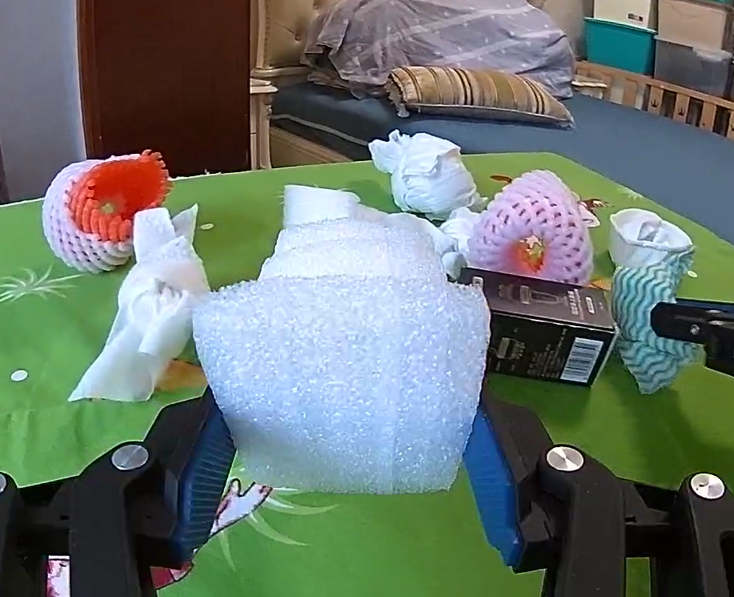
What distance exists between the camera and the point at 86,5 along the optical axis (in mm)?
526

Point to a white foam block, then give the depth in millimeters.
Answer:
[341,363], 94 millimeters

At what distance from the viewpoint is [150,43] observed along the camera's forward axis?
2.007 ft

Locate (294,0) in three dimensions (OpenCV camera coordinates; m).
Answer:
(-0.288, -1.194, 1.721)

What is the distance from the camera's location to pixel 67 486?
0.245 feet

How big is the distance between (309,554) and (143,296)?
5.66 inches

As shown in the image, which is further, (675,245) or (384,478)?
(675,245)

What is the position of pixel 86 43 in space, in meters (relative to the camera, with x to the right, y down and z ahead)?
(-0.407, -0.356, 0.558)

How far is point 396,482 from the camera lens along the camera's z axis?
0.114m

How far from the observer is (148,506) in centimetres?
7.1

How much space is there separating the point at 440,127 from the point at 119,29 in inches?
36.83

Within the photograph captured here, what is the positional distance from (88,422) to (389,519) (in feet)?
0.476

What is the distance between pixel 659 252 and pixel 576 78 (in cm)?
334.3

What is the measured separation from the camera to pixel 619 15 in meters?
2.757

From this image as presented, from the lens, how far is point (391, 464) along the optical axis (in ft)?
0.362

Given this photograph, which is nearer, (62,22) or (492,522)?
(492,522)

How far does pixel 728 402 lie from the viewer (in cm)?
23.2

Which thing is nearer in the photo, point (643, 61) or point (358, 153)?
point (358, 153)
